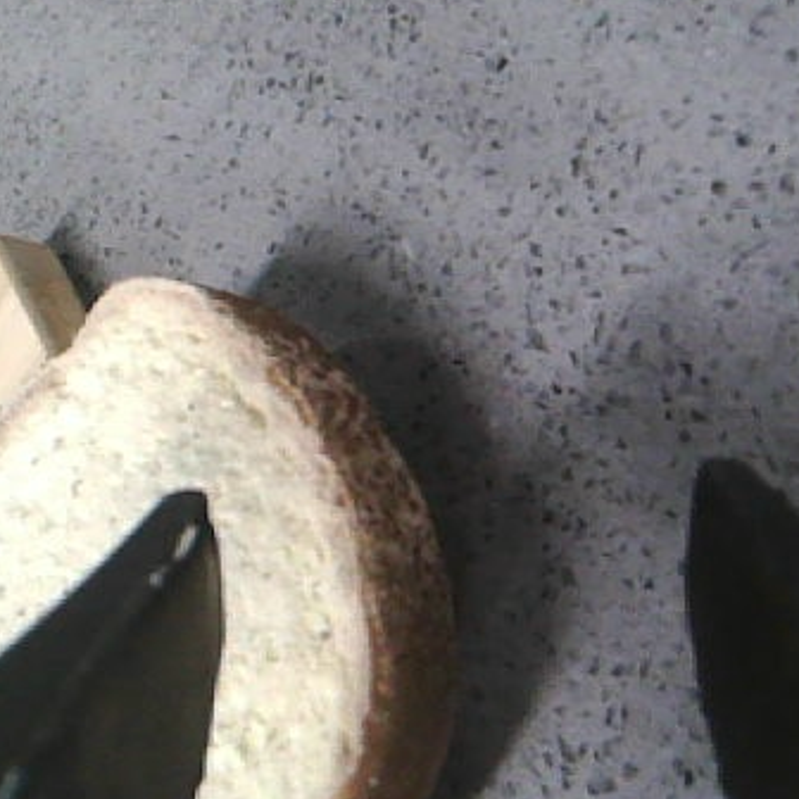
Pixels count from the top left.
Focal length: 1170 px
How far does the arm still need to advance before the fingertips are even with the bread located at <186, 388>? -> 6.3 cm
Compute the lateral displacement of the bread located at <186, 388> from the center of the fingertips. -> left by 4.3 cm
